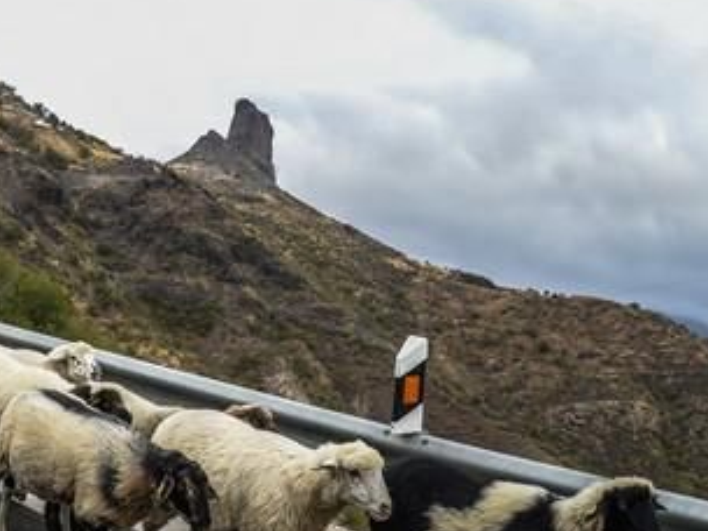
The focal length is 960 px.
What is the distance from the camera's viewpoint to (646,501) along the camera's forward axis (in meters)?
4.53

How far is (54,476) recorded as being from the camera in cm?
510

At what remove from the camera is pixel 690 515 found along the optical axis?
14.7 ft

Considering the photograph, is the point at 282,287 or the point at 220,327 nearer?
the point at 220,327

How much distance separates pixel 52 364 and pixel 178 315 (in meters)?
57.2

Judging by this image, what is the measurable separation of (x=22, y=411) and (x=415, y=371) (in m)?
2.30

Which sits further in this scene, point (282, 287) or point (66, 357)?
point (282, 287)

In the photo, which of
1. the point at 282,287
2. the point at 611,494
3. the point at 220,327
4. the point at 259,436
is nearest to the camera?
the point at 611,494

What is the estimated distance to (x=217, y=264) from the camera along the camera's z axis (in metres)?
76.3

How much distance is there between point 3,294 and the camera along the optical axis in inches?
1092

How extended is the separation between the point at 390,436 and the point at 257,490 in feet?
2.79

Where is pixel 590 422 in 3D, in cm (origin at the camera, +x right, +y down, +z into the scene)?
(1412, 956, 5912)

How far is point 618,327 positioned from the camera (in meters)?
80.9

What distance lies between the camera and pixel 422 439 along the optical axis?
546cm

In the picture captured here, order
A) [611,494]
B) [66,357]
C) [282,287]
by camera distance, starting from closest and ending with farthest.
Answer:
[611,494], [66,357], [282,287]

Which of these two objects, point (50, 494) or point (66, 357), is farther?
point (66, 357)

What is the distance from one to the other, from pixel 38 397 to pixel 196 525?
4.50 ft

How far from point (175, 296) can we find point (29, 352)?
193ft

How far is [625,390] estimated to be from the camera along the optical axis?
213 ft

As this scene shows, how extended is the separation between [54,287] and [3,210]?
35.6m

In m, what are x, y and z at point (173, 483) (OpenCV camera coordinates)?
(-0.93, 1.13, 4.83)

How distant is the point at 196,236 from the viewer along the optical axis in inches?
3113

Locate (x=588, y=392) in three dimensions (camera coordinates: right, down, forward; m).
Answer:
(15.28, 8.46, 64.72)
